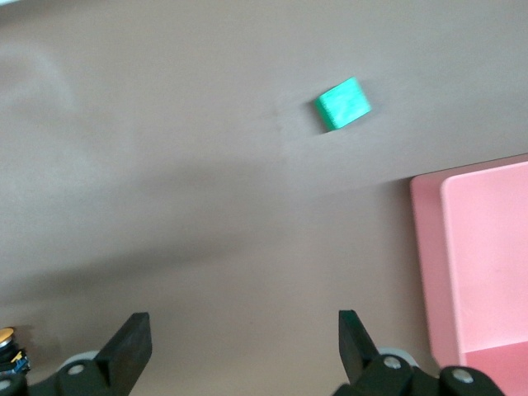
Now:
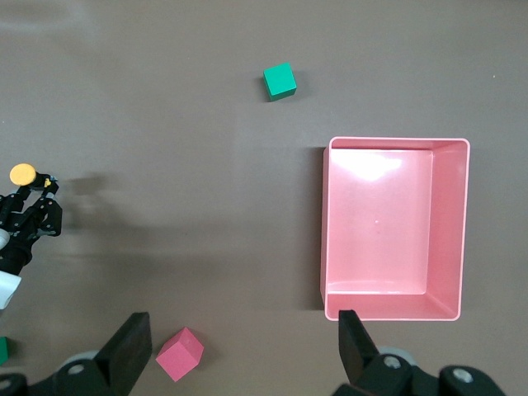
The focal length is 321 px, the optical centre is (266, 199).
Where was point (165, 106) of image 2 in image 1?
[188, 168]
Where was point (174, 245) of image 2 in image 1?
[240, 339]
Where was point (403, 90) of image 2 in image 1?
[510, 76]
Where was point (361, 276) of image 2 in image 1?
[483, 328]
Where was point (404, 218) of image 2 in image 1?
out of view
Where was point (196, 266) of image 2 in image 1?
[273, 358]
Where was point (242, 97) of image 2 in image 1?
[290, 134]
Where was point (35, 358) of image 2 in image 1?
out of view
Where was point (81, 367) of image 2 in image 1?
on the gripper
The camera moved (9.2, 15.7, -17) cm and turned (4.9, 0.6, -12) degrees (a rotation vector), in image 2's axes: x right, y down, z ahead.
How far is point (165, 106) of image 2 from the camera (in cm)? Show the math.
In image 1: (188, 168)
Lens distortion: small
Without the rotation = (188, 168) rotated by (-4.9, -0.6, 12) degrees = (190, 180)
Parallax in y = 180 - 106 = 74 px
Pixels from centre = 180 - 199 = -19 px
Depth = (focal length * move down - pixels from centre * move ahead) / parallax = (321 * 15.7 - (-19) * (-17)) / 74 = (5039.7 - 323) / 74 = 4716.7 / 74 = 63.7 cm
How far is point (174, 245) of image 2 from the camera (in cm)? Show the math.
In image 1: (240, 339)
Lens distortion: small
Without the rotation = (240, 339) rotated by (-4.9, -0.6, 12) degrees = (203, 364)
Parallax in y = 364 - 245 = 119 px
Pixels from centre = 364 - 199 = 165 px
Depth = (focal length * move down - pixels from centre * move ahead) / parallax = (321 * 15.7 - 165 * (-17)) / 119 = (5039.7 - (-2805)) / 119 = 7844.7 / 119 = 65.9 cm
